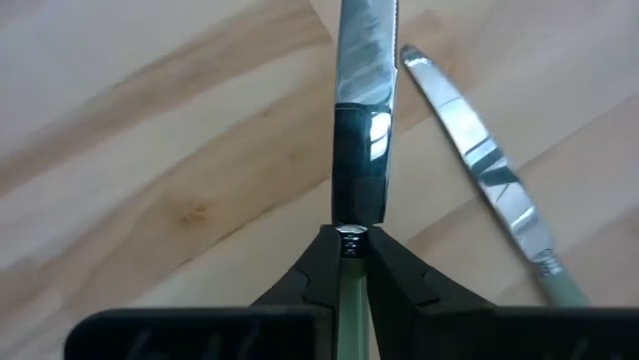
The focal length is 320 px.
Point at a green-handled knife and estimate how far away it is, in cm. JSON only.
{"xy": [359, 111], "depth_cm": 9.5}
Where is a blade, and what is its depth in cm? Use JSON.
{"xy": [361, 60], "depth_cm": 9.5}
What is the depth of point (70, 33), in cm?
14.1
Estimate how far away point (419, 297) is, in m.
0.062
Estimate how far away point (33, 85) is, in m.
0.141
